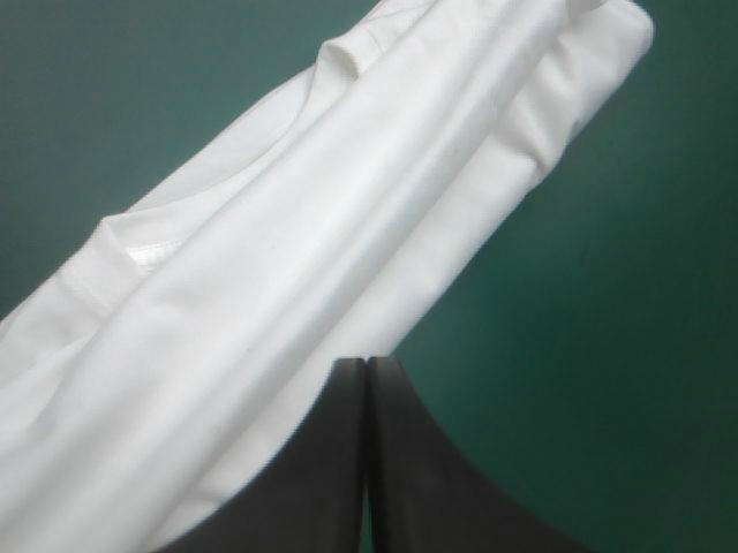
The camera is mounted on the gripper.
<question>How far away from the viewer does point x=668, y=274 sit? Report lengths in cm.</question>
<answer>I'd estimate 35.4 cm.</answer>
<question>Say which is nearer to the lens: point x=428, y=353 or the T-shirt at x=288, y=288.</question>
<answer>It looks like the T-shirt at x=288, y=288 is nearer.</answer>
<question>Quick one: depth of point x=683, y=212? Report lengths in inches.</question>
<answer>14.6 in.</answer>
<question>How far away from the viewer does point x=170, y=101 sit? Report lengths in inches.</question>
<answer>Its depth is about 10.5 in.</answer>
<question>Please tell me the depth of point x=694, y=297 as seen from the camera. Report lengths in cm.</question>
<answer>Point x=694, y=297 sits about 35.8 cm away.</answer>
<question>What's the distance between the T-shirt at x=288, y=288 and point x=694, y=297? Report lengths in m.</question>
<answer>They're about 0.265 m apart.</answer>
